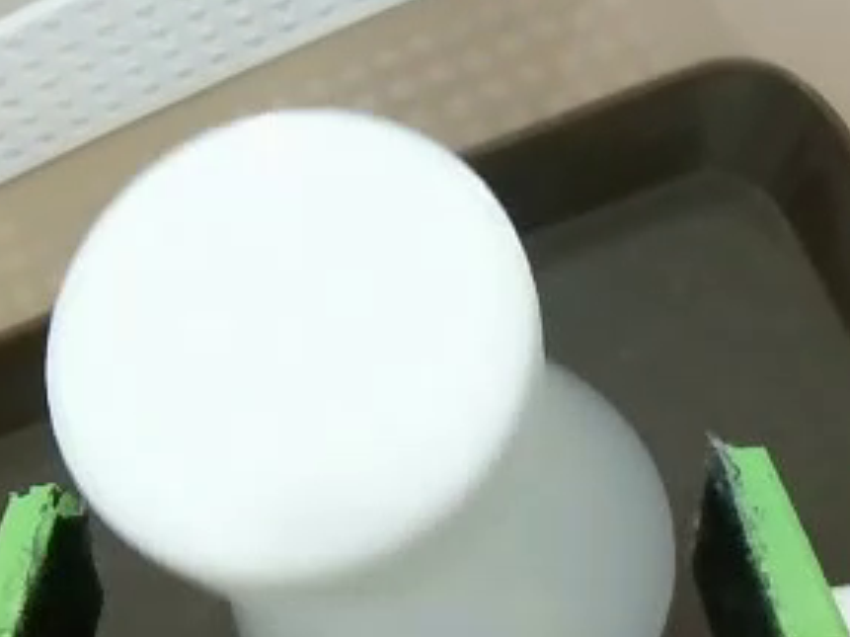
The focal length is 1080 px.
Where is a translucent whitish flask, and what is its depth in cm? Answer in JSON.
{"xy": [309, 407], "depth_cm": 10.1}
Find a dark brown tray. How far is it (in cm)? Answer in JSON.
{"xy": [738, 288], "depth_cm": 27.5}
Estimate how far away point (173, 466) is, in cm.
10.1
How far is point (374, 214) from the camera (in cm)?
10.8
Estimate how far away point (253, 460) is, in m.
0.100
